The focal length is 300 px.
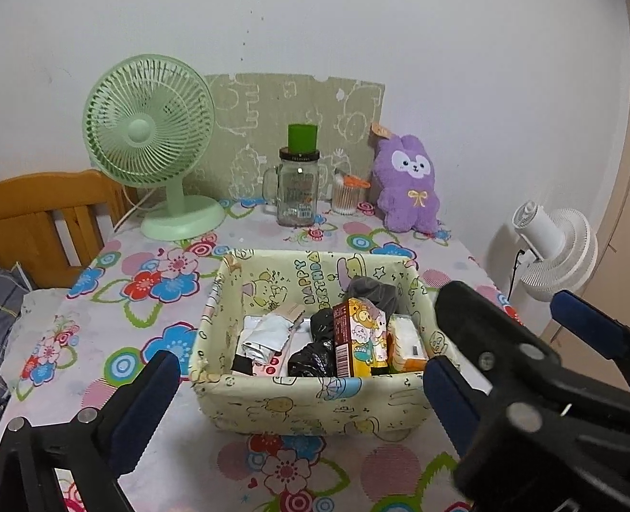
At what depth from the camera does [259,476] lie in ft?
0.63

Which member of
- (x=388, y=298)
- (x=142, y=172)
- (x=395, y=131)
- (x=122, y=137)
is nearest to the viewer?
(x=388, y=298)

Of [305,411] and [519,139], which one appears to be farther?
[519,139]

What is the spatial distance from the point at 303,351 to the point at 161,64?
0.40 metres

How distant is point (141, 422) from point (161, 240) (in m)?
0.48

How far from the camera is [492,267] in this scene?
871mm

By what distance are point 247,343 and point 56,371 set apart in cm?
25.4

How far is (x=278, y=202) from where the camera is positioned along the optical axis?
53.2 cm

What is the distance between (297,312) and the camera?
293 millimetres

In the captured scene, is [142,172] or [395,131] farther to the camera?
[395,131]

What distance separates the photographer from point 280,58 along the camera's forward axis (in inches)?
19.61

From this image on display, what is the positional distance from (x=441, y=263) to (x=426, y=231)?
0.11 meters

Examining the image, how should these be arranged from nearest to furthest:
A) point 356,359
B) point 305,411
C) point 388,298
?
point 305,411 < point 356,359 < point 388,298

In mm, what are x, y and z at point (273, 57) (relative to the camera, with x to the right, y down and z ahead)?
(-78, -403, 494)

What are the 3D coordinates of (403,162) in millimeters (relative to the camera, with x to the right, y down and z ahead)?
(181, -190, 561)

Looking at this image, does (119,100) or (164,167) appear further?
(164,167)

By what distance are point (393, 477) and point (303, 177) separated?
1.493ft

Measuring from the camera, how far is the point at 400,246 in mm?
524

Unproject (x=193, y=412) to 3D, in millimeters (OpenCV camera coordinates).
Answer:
(-114, 148, 234)

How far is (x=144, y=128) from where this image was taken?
332mm

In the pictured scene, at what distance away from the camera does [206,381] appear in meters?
0.17

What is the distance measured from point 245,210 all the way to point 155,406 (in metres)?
0.55

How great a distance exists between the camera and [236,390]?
165 millimetres
